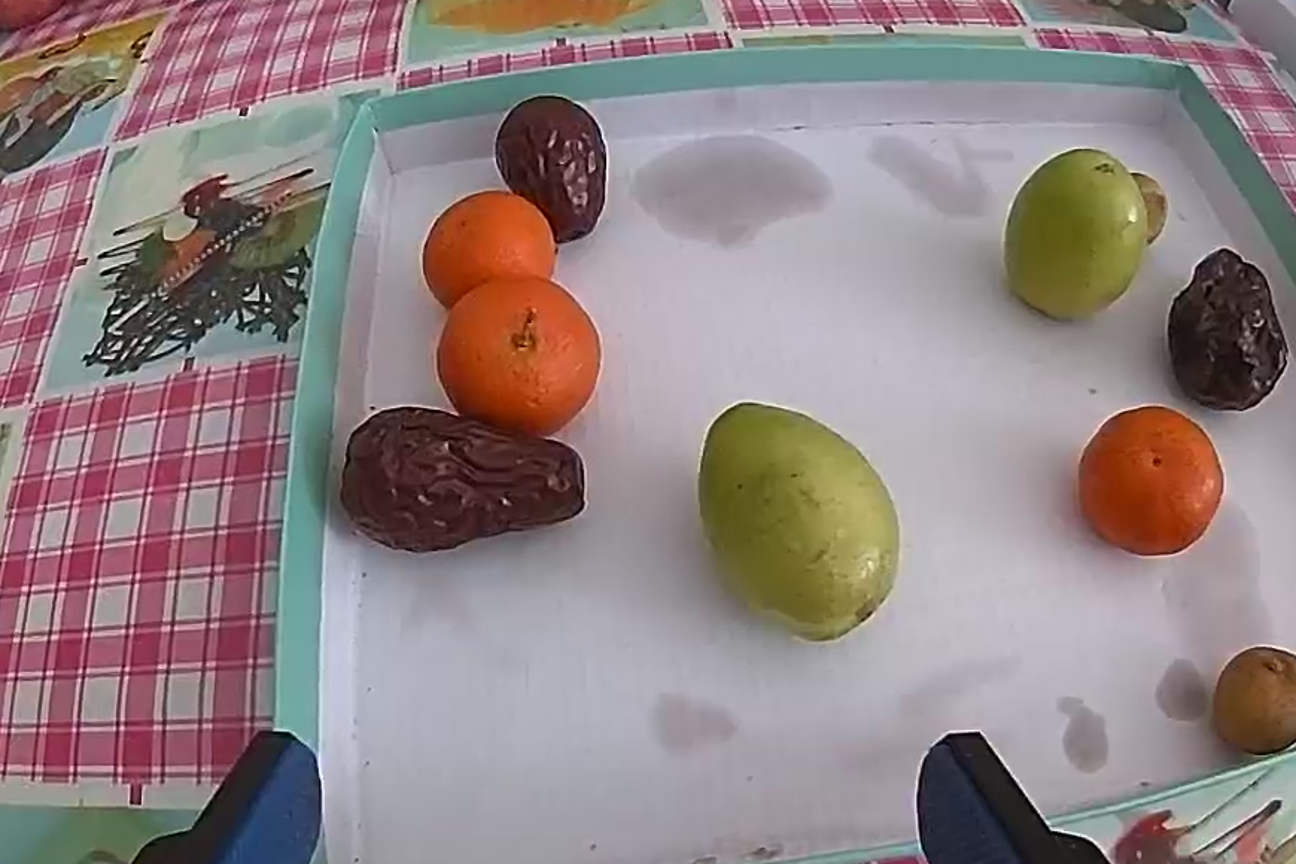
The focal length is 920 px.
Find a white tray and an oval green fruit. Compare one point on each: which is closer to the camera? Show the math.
White tray: at (554, 705), depth ≈ 19.9 cm
Oval green fruit: at (794, 510), depth ≈ 17.8 cm
Compare the depths: 17.8 < 19.9
Closer to the camera: oval green fruit
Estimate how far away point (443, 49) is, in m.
0.312
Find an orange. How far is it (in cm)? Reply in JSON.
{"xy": [1150, 469], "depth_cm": 18.4}
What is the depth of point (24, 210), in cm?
30.4
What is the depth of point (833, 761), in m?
0.188
